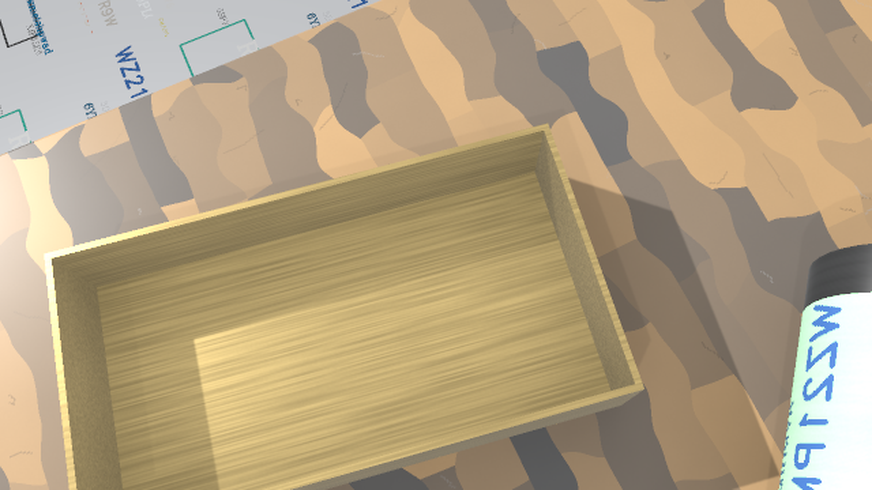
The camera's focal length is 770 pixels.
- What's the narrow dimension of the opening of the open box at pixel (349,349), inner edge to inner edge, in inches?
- approximately 3 inches
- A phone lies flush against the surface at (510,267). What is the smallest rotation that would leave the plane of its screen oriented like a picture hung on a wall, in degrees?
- approximately 90°
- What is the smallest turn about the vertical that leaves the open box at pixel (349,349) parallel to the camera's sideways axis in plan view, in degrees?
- approximately 15°
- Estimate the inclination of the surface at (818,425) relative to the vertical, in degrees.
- approximately 20°
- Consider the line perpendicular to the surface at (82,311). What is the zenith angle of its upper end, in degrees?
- approximately 90°
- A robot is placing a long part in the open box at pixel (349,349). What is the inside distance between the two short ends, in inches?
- approximately 6 inches
